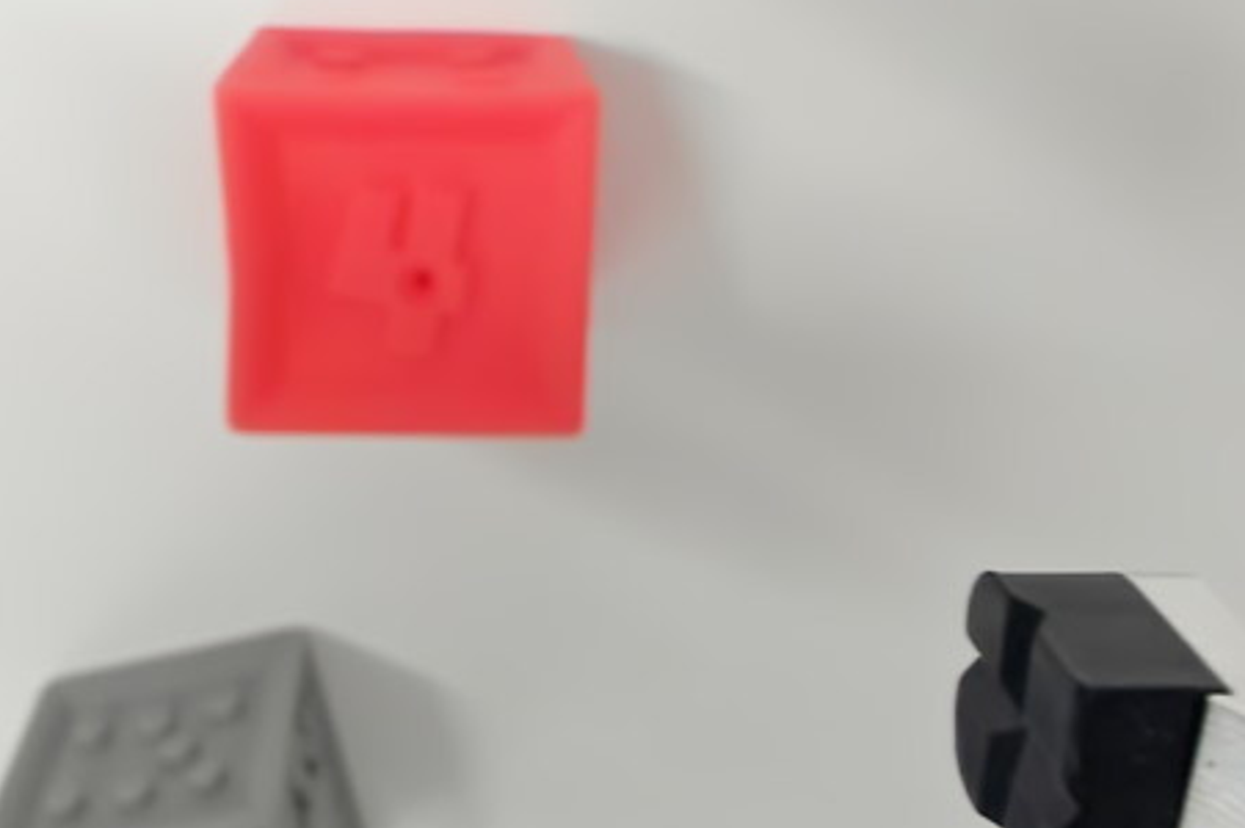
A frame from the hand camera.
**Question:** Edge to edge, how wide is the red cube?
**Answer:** ~5.2 centimetres

